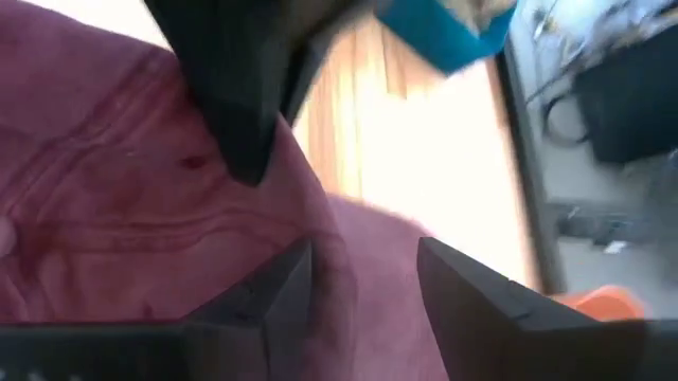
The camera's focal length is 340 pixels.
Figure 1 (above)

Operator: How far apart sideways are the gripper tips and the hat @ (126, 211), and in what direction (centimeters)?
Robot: About 8.8 centimetres left, I think.
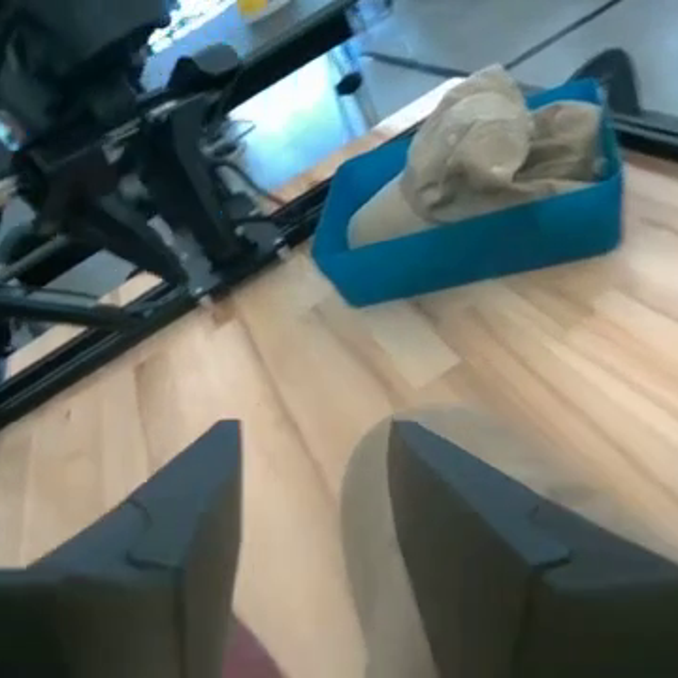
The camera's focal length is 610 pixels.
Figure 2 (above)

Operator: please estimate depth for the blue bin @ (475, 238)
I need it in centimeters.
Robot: Estimated at 49.0 centimetres.
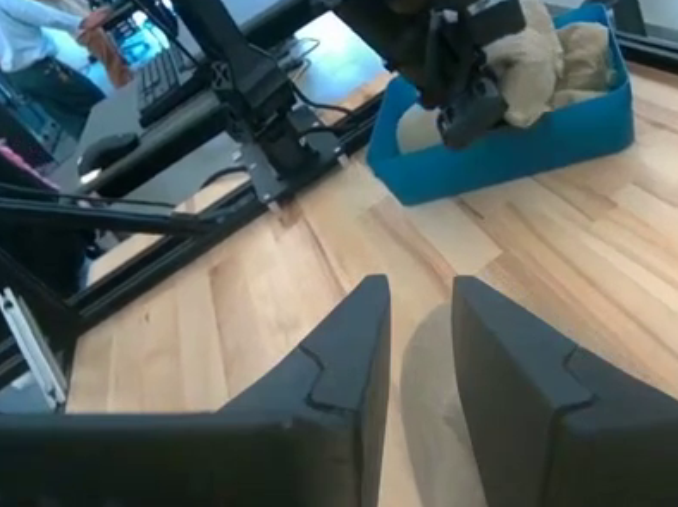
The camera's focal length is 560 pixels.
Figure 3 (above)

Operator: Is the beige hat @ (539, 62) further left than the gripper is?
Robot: nope
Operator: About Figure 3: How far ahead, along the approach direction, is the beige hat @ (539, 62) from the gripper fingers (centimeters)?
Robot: Looks like 38.0 centimetres.
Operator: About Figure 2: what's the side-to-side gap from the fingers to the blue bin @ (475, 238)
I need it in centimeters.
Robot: My estimate is 15.9 centimetres right.
